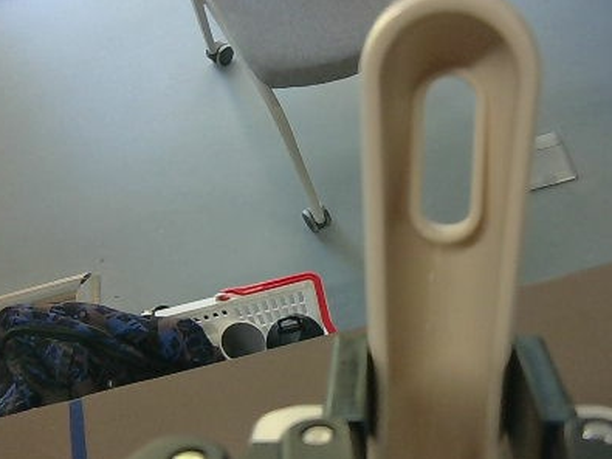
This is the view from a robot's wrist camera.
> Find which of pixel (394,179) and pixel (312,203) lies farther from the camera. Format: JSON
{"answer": "pixel (312,203)"}
